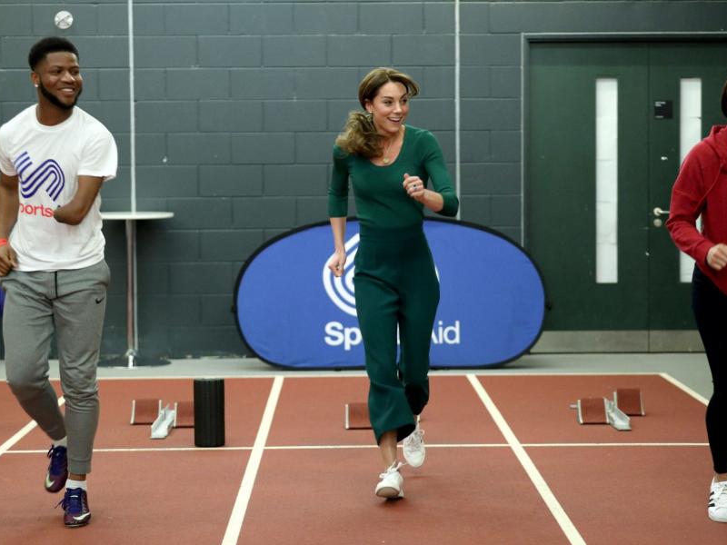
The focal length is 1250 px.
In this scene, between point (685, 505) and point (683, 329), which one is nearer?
point (685, 505)

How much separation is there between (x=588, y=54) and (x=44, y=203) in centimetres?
602

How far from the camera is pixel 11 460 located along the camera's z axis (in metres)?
6.11

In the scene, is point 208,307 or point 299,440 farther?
point 208,307

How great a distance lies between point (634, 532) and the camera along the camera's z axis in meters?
4.68

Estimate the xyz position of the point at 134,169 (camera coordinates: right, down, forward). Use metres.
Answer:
(-1.77, -0.80, 9.70)

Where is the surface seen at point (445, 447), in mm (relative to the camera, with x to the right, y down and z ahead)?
(419, 890, 6353)

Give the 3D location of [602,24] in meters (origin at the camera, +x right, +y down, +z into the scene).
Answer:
(1.86, -1.92, 9.67)

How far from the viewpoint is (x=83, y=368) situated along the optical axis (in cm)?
477

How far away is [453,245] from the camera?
922cm

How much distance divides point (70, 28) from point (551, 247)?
4.10 metres

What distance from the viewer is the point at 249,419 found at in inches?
283

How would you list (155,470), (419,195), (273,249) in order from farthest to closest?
(273,249) → (155,470) → (419,195)

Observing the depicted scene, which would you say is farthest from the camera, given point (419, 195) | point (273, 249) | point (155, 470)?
point (273, 249)

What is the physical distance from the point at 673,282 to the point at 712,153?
208 inches

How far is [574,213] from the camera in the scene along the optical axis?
9.84m

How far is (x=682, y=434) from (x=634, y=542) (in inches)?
84.6

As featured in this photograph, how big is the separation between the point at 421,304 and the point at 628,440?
1797 mm

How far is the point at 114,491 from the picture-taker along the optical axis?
5460 mm

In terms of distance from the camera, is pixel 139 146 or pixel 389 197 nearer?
pixel 389 197

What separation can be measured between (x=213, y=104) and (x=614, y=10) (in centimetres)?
320

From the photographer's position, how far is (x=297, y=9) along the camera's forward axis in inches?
381

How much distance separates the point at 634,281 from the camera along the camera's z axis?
32.3 feet
